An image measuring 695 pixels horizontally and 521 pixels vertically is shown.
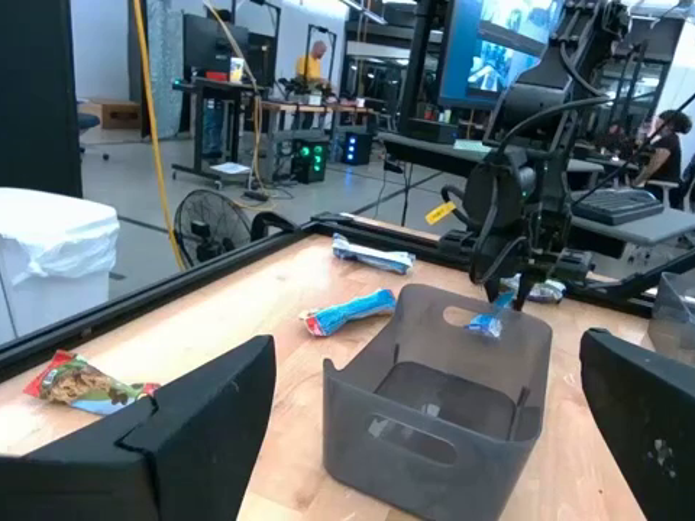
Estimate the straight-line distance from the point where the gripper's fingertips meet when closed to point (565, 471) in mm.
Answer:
320

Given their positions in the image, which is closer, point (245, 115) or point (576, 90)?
point (576, 90)

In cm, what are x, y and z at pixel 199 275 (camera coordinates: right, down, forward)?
(-17.4, 1.8, 56.8)

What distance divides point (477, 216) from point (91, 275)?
1.394m

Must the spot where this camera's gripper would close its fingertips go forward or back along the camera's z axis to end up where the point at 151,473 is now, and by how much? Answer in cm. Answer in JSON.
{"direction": "back", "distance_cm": 4.7}

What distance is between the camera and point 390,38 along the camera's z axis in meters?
4.897

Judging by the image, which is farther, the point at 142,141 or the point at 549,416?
the point at 142,141

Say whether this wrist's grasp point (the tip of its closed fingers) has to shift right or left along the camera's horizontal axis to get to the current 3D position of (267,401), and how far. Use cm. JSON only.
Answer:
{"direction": "left", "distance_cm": 3.5}

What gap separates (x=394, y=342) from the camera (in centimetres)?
45.9

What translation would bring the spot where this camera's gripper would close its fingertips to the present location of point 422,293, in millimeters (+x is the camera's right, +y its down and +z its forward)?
(53, 11, 336)

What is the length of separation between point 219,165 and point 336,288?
3.784 m

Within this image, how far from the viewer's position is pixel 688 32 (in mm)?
4023

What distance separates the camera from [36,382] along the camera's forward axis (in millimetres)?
358

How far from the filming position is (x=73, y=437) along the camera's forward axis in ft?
0.213

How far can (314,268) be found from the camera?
677mm

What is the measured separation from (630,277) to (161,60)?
4328 mm

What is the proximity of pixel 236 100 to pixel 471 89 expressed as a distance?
344.6cm

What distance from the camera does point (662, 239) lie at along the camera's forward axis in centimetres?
92.6

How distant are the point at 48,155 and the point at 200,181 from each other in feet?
7.103

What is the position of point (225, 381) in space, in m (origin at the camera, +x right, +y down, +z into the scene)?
(-0.021, 0.021, 0.083)

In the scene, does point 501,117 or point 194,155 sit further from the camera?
point 194,155

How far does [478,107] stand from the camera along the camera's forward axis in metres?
1.329

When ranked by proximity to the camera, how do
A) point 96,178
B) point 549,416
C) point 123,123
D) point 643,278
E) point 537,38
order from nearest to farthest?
point 549,416 → point 643,278 → point 537,38 → point 96,178 → point 123,123

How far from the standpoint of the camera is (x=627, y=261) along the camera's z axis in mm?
967

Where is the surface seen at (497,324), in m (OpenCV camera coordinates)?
(0.139, 0.060, 0.424)

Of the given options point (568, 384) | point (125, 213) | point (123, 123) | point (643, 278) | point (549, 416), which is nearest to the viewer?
point (549, 416)

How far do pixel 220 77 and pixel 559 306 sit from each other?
424.2 centimetres
